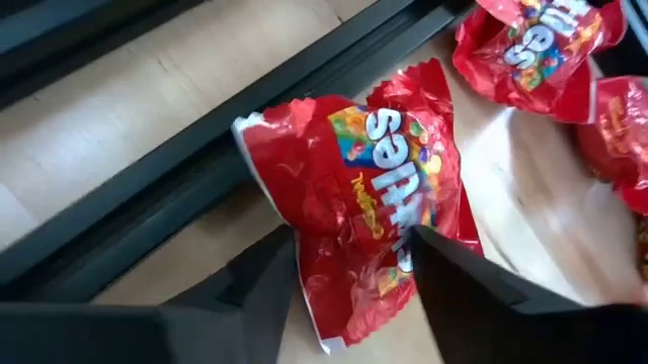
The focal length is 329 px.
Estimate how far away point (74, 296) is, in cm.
7.6
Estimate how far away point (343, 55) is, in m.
0.10
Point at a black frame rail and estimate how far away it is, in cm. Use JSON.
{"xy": [183, 192], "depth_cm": 8.5}
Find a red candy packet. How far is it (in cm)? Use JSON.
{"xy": [353, 192], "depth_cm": 8.6}
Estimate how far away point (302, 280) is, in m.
0.09
